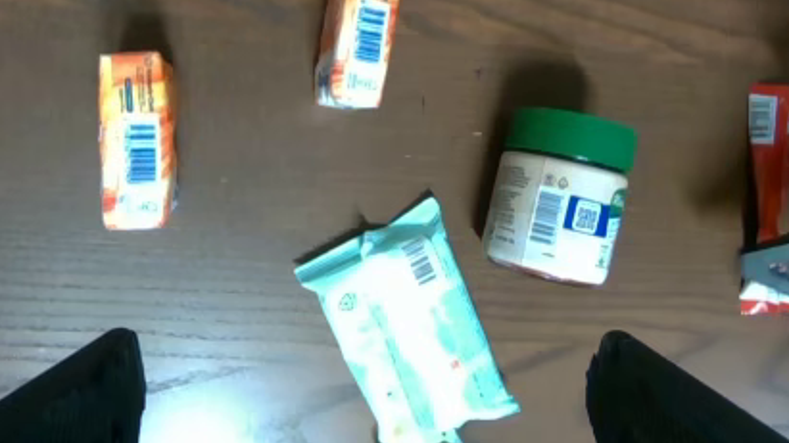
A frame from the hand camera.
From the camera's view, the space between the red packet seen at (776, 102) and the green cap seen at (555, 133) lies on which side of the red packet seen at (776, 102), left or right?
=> Left
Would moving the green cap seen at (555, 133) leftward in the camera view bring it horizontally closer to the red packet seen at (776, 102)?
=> No
